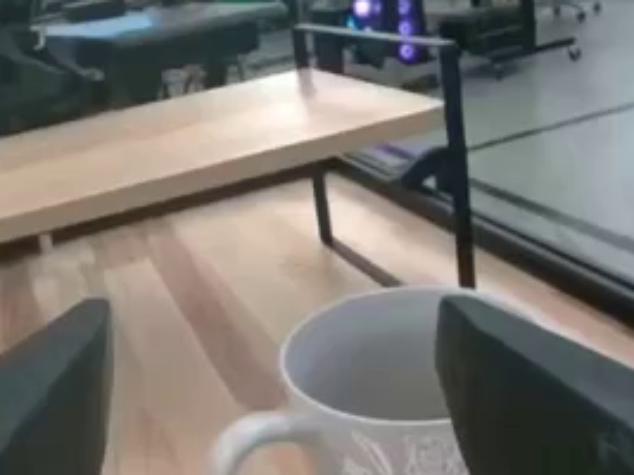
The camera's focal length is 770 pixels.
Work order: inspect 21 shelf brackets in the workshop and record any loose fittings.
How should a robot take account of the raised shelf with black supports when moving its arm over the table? The robot should keep its arm clear of the shelf and its supports to avoid striking or shifting them.
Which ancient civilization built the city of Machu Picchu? The Inca civilization
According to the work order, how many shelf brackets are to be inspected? The work order calls for 21 shelf brackets to be inspected.
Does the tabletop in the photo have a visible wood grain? Yes, the tabletop has a visible wood grain.
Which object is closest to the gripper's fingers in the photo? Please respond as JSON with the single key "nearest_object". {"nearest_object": "white mug"}
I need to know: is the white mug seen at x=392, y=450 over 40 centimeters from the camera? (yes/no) No
